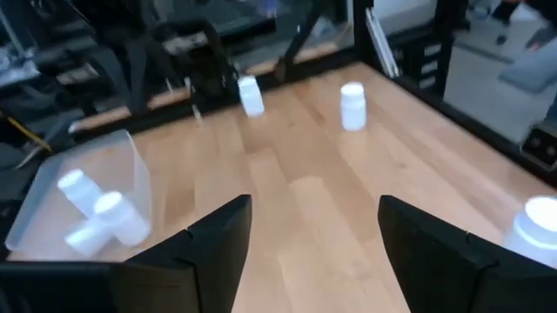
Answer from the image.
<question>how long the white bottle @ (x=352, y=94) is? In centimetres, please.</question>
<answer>7.9</answer>
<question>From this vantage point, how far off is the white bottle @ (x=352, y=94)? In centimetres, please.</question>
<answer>44.0</answer>
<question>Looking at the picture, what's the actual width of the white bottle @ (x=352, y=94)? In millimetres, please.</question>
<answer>40</answer>
